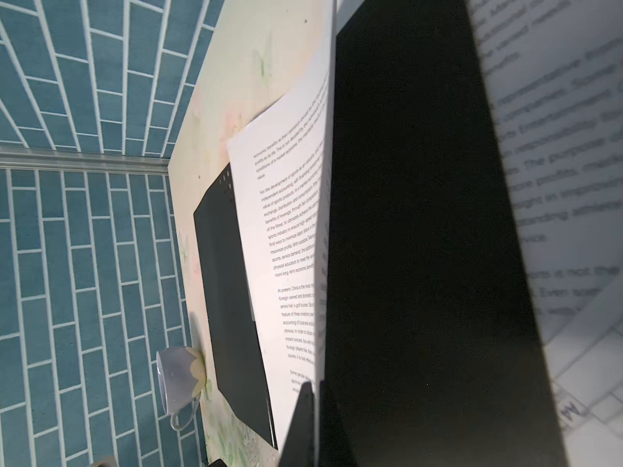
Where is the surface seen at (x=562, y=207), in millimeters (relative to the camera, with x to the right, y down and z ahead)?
(87, -8, 92)

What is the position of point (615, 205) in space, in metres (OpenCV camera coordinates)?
(0.095, -0.008, 0.082)

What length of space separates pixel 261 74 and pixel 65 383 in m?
0.702

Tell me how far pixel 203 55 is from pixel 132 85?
0.141 meters

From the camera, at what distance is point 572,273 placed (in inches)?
3.56

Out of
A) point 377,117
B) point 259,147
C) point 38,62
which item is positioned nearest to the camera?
point 377,117

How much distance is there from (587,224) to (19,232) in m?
0.836

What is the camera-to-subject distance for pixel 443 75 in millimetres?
120

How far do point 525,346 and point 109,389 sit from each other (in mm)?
773

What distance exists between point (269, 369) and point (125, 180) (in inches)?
25.24

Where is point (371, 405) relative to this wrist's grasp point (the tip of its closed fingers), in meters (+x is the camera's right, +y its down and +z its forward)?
(0.040, 0.051, 0.074)

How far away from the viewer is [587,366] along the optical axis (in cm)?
8.8

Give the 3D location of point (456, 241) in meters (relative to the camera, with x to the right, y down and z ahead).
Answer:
(0.066, 0.004, 0.119)

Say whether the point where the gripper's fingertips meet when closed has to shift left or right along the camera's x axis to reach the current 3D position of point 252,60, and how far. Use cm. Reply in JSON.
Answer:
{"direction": "left", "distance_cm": 5.7}

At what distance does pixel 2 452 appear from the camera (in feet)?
1.551

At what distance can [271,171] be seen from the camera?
240 mm

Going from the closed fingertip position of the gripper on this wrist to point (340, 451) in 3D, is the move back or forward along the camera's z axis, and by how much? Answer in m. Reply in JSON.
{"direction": "back", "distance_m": 0.031}

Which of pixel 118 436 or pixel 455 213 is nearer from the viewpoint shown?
pixel 455 213

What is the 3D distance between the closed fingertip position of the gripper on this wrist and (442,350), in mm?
74

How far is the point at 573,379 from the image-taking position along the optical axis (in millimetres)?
91

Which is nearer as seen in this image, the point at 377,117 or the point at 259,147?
the point at 377,117

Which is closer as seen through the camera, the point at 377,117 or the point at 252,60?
the point at 377,117

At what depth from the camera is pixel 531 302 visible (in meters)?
0.099

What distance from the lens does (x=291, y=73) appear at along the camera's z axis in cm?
21.6

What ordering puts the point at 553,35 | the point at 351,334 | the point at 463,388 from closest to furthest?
the point at 553,35
the point at 463,388
the point at 351,334

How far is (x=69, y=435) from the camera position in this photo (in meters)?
0.526

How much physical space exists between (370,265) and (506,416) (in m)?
0.087
